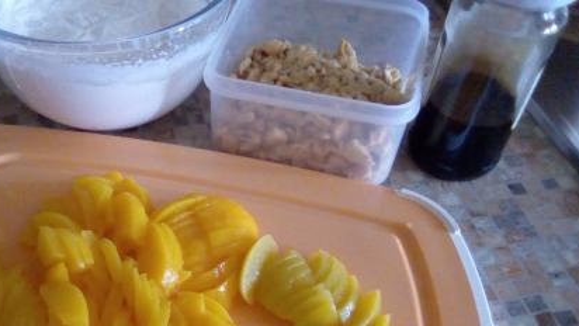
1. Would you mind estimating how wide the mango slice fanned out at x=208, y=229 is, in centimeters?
About 5.9 centimeters across.
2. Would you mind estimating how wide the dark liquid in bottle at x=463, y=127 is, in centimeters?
About 5.4 centimeters across.
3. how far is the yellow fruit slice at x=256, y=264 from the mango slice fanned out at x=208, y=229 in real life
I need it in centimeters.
It comes to 3.3 centimeters.
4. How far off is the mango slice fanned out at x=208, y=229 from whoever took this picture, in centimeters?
It's about 52.0 centimeters away.
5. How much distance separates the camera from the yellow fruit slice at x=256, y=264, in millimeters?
518 millimeters, roughly.
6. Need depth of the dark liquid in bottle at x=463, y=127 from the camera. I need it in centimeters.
Around 56.2 centimeters.
